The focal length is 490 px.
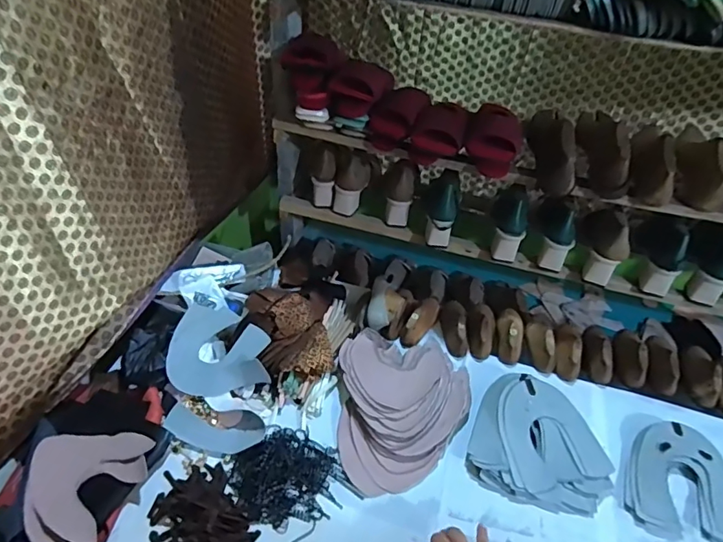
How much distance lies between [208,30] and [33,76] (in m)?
0.436

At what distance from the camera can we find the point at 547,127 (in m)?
0.917

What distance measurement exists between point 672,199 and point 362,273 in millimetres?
630

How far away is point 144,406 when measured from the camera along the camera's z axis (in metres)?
0.815

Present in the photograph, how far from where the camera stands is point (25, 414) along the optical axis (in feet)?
2.551

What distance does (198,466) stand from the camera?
2.462 ft

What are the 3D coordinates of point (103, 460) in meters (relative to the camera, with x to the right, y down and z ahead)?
(-0.398, 0.292, 0.723)

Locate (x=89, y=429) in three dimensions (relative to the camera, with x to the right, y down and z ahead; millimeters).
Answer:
(-448, 261, 771)

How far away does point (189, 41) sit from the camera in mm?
883

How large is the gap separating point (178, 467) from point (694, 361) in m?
0.932

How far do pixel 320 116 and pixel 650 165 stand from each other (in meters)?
0.573

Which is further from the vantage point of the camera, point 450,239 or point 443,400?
point 450,239

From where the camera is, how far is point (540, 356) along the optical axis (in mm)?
955

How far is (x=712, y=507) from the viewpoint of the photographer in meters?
0.770

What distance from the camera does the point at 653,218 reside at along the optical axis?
1.002 m

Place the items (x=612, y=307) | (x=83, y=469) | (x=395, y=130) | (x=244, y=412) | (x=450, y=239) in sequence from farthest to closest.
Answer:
1. (x=612, y=307)
2. (x=450, y=239)
3. (x=395, y=130)
4. (x=244, y=412)
5. (x=83, y=469)

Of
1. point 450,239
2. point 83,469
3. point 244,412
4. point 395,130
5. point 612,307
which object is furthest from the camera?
point 612,307

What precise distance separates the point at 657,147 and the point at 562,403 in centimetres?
45.6

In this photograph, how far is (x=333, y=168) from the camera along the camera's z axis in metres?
1.065

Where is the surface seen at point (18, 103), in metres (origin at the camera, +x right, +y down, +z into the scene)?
(-0.426, -0.208, 0.574)

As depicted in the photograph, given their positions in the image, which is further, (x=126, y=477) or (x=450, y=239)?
(x=450, y=239)

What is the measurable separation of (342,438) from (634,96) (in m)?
0.938

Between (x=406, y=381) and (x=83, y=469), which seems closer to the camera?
(x=83, y=469)
